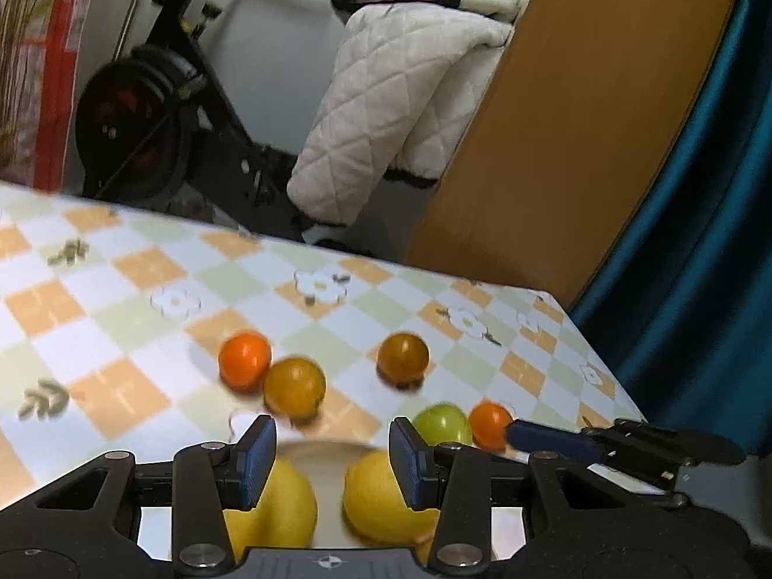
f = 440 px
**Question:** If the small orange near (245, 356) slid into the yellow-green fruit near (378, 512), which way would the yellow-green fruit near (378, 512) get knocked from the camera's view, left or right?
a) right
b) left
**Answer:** a) right

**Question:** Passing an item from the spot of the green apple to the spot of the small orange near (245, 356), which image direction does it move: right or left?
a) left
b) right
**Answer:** a) left

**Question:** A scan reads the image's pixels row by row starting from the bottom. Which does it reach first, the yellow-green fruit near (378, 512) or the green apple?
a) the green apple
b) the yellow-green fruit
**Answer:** b) the yellow-green fruit

